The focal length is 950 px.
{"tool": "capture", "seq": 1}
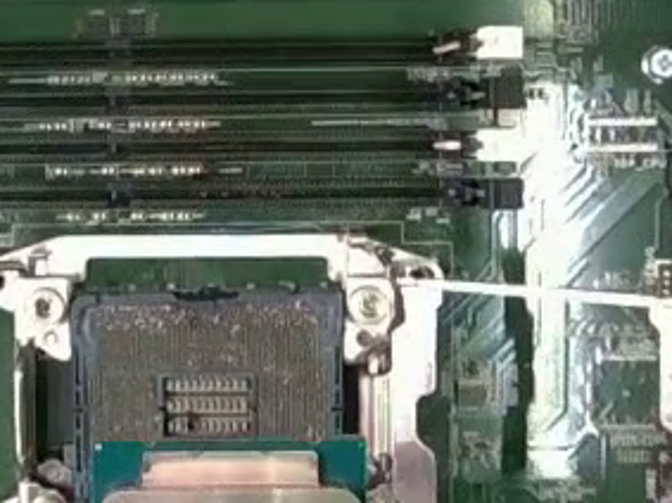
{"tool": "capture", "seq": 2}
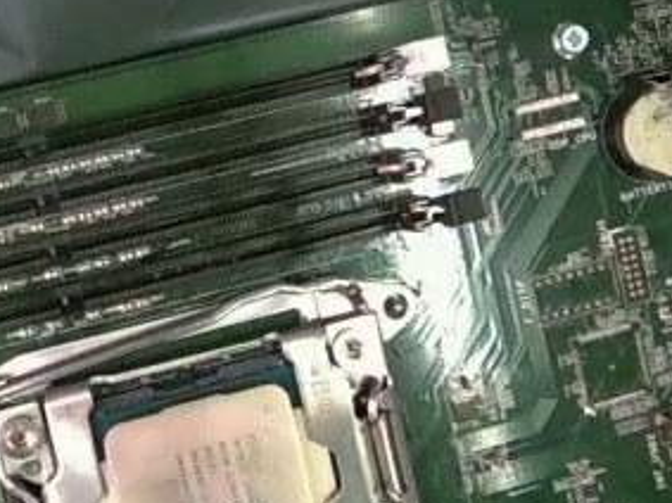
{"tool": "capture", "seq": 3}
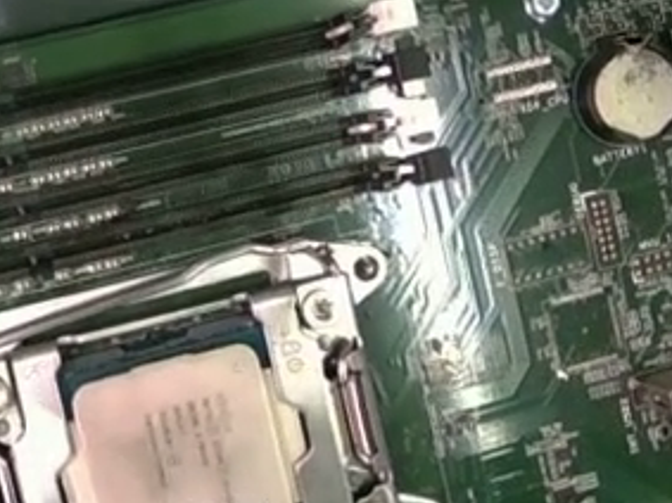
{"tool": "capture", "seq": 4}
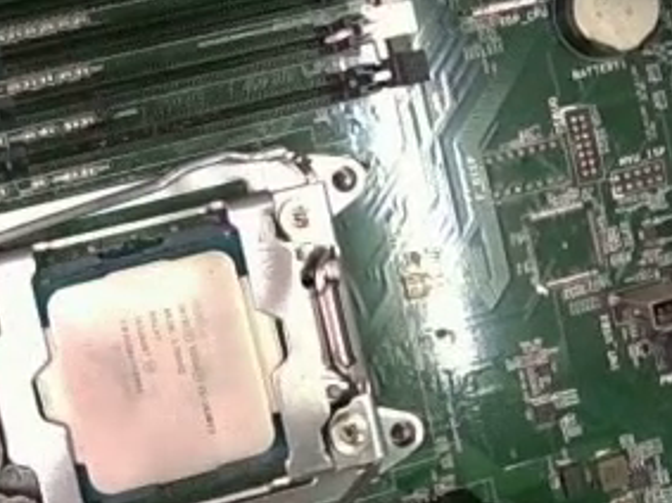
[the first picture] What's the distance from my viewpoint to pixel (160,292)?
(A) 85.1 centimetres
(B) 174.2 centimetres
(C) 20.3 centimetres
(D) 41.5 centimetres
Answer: (C) 20.3 centimetres
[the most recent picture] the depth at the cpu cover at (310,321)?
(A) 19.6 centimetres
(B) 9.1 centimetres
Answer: (A) 19.6 centimetres
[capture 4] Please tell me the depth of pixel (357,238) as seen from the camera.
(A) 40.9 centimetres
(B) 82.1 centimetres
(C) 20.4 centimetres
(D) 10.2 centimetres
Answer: (C) 20.4 centimetres
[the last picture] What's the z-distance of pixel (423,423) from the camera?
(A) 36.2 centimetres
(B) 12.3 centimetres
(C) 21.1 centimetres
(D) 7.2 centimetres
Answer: (C) 21.1 centimetres
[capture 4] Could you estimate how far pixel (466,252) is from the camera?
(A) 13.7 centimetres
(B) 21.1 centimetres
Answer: (B) 21.1 centimetres
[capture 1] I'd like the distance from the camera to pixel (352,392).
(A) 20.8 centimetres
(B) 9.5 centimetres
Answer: (A) 20.8 centimetres
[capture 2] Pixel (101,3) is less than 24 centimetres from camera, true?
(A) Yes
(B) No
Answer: (A) Yes
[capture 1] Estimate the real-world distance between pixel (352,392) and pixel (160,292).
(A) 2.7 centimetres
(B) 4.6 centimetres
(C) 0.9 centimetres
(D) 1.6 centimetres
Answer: (B) 4.6 centimetres
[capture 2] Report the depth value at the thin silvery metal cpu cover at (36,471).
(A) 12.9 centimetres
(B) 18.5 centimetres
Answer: (B) 18.5 centimetres
